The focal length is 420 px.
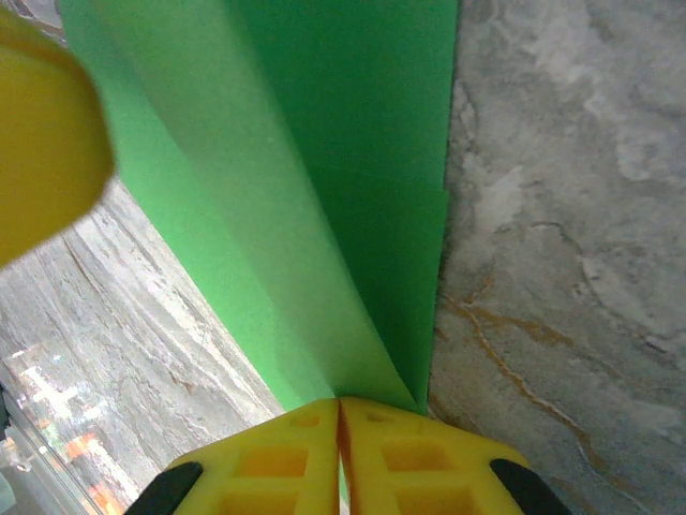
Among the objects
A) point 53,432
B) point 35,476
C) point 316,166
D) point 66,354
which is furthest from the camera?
point 35,476

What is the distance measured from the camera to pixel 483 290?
0.214 feet

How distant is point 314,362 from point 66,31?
10.3 centimetres

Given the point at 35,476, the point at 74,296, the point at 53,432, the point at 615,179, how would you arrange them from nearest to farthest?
the point at 615,179, the point at 74,296, the point at 53,432, the point at 35,476

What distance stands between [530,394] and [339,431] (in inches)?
1.39

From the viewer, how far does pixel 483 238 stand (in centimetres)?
6.3

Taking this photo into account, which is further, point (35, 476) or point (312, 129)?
point (35, 476)

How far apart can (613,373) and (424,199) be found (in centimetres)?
3.6

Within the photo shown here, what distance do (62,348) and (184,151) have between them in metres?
0.155

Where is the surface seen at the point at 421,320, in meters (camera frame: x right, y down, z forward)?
(0.013, 0.011, 0.072)

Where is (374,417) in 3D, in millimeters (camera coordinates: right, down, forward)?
(6, 30, 79)

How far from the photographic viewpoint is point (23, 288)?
0.198 meters

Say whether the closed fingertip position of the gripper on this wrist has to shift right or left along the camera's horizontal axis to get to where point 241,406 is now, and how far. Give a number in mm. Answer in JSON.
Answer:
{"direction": "left", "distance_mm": 30}

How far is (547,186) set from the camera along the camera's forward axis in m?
0.055

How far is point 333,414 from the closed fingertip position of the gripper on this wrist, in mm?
15

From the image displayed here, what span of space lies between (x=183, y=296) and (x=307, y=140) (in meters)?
0.067

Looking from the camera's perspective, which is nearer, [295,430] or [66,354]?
[295,430]

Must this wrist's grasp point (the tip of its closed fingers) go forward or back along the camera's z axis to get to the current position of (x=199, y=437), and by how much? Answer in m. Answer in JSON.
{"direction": "forward", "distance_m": 0.047}

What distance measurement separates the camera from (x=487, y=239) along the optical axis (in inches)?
2.46

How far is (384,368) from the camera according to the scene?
8.0cm

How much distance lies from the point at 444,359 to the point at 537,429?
0.060 ft

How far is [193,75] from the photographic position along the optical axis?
8.1cm

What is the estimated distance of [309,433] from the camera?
73 mm

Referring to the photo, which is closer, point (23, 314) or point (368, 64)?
point (368, 64)

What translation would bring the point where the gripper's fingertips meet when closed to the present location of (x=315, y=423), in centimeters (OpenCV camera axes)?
(-0.6, -0.5, -1.6)

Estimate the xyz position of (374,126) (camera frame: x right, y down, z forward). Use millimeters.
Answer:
(5, -20, 64)

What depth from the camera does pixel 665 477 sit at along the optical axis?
5.9cm
